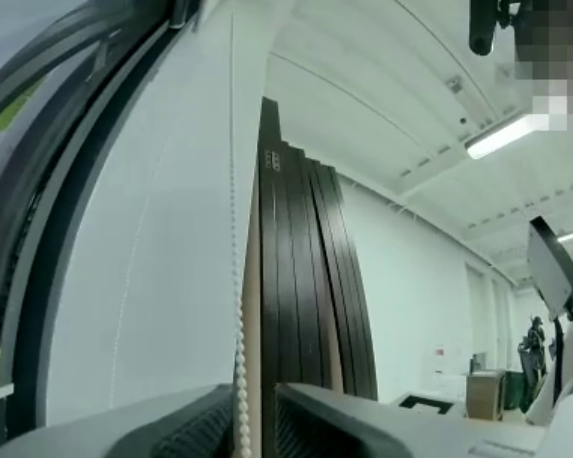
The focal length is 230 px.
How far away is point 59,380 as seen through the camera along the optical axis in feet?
0.484

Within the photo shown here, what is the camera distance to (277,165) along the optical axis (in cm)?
52.6

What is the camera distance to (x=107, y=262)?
24.0cm

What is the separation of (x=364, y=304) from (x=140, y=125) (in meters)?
0.701

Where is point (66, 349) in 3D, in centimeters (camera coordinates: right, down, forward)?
(-26.3, 13.4, 17.0)

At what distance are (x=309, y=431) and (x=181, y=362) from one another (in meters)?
0.243

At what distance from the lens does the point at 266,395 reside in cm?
31.5

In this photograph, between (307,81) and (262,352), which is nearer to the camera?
(262,352)

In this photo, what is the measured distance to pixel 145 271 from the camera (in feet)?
0.853

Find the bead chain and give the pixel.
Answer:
(241,349)

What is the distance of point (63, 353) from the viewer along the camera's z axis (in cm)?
16.5

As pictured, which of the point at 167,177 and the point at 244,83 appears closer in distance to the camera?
the point at 167,177

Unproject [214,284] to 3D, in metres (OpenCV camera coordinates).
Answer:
(-0.101, 0.077, 0.300)

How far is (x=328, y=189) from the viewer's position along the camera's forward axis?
76.7 cm

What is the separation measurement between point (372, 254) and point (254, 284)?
195.0cm

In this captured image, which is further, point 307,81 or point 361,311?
point 307,81

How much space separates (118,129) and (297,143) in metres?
1.861

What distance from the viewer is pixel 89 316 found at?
20.1 centimetres
